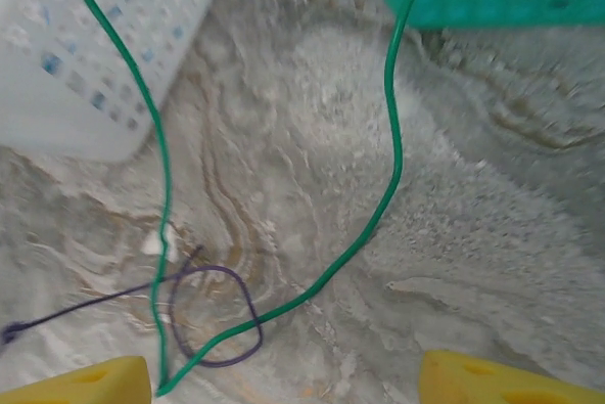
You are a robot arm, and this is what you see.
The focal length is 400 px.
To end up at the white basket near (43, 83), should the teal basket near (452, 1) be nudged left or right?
left
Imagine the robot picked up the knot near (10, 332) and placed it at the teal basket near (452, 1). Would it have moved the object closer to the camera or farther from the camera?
closer
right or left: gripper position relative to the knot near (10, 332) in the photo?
right
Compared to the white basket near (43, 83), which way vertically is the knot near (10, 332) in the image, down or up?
down
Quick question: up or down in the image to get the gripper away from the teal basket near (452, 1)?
down
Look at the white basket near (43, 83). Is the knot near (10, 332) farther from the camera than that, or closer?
farther
